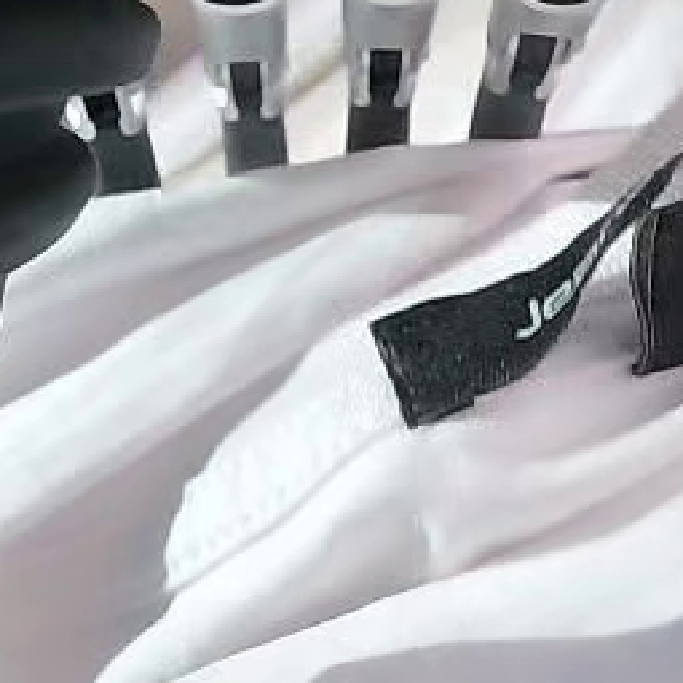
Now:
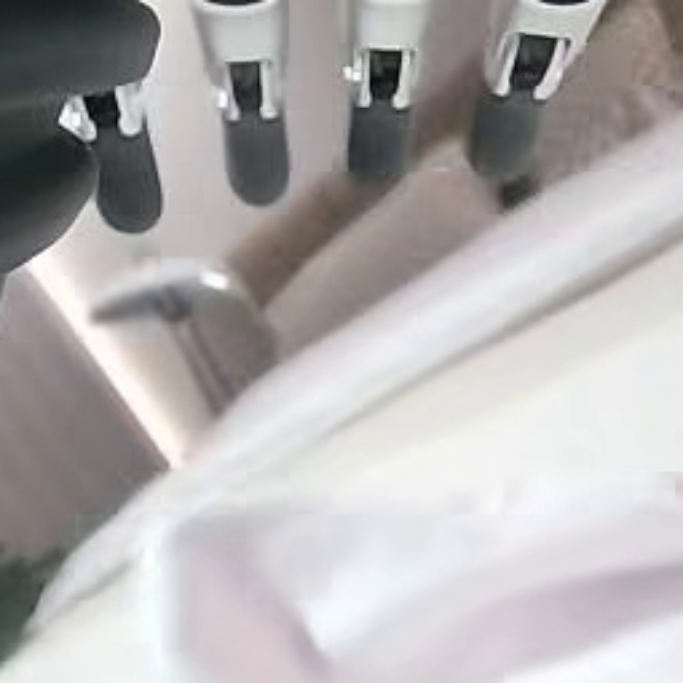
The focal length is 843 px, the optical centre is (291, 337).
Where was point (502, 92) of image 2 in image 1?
on the gripper
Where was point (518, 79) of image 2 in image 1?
on the gripper
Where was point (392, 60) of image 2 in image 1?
on the gripper
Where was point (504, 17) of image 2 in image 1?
on the gripper
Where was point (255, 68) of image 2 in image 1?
on the gripper
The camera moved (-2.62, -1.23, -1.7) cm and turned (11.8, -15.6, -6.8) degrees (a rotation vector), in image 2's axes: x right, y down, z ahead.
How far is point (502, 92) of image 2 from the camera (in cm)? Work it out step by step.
Match in image 1: it moves with the camera, so can't triangulate
Depth ≈ 15.7 cm
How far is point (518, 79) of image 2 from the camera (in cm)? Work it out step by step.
Match in image 1: it moves with the camera, so can't triangulate
Depth ≈ 15.3 cm
